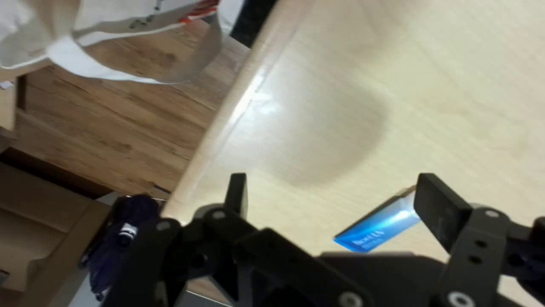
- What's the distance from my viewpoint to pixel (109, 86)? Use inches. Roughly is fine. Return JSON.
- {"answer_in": 42}
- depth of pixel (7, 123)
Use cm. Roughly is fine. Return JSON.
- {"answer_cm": 100}
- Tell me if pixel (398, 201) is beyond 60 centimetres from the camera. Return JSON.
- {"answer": false}
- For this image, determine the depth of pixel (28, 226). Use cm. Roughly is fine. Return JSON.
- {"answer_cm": 108}
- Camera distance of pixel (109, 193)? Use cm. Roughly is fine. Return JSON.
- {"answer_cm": 138}
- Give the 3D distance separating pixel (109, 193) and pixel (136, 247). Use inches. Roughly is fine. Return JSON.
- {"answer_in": 58}
